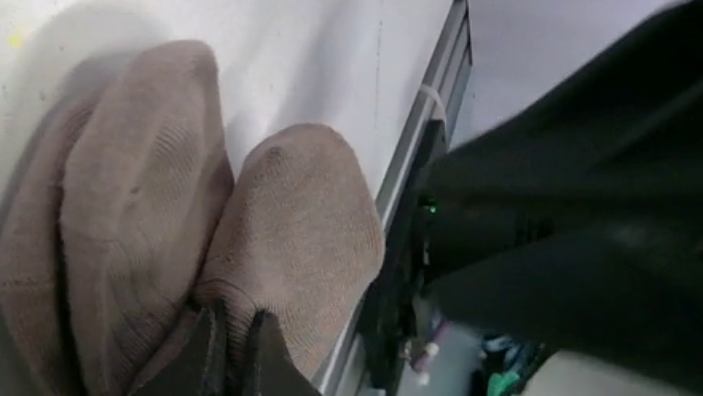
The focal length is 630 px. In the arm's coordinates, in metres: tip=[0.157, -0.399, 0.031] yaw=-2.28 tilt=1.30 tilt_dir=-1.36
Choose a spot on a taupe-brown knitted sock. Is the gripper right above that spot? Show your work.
Taupe-brown knitted sock: at (297, 248)
Where the gripper would land: (160, 316)
Error right in the picture ≈ 0.011 m
Error up in the picture ≈ 0.018 m
Picture right, in the arm's axes = (cos(yaw), sin(yaw)) = (cos(-2.28), sin(-2.28)) = (-0.651, -0.759)
Picture up, in the arm's axes = (-sin(yaw), cos(yaw)) = (0.759, -0.651)
Move = error right × picture right + error up × picture up = 0.011 × (-0.651, -0.759) + 0.018 × (0.759, -0.651) = (0.007, -0.020) m
Goal = tip + move = (0.157, -0.399) + (0.007, -0.020) = (0.164, -0.419) m
Length of the move = √(0.007² + (-0.020)²) = 0.021 m
Lined up (within 0.02 m)? 0.021 ≥ 0.02, so no
